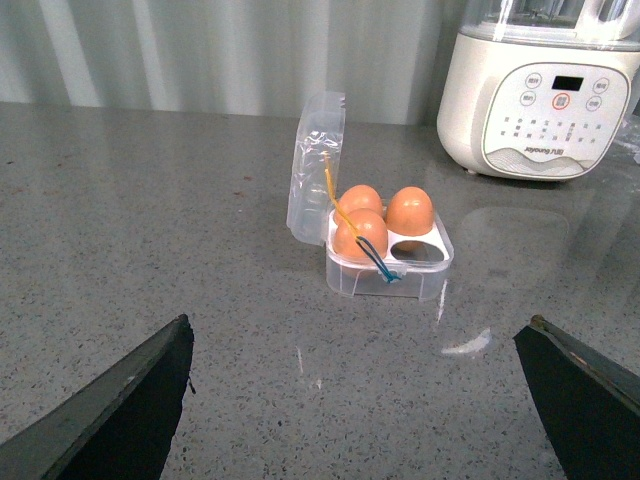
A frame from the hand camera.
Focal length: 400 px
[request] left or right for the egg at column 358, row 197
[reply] right
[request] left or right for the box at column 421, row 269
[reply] right
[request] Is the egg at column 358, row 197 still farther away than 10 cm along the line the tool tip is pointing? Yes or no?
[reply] yes
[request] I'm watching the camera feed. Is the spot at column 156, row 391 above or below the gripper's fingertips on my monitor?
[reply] below
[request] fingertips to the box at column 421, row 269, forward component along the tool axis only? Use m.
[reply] 0.17 m
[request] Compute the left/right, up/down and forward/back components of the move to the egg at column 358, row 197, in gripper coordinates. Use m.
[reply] 0.02 m right, then 0.06 m down, then 0.24 m forward
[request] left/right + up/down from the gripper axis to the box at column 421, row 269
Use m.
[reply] 0.07 m right, then 0.10 m down
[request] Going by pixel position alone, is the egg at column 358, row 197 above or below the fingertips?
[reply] above
